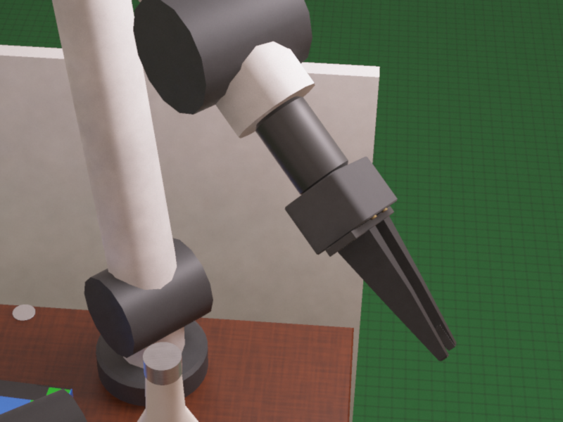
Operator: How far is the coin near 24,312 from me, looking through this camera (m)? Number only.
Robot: 1.5
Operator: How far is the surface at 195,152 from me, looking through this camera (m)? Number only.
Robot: 1.5
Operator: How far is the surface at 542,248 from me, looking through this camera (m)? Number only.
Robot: 2.8
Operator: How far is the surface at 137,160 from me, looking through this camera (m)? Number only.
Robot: 1.2
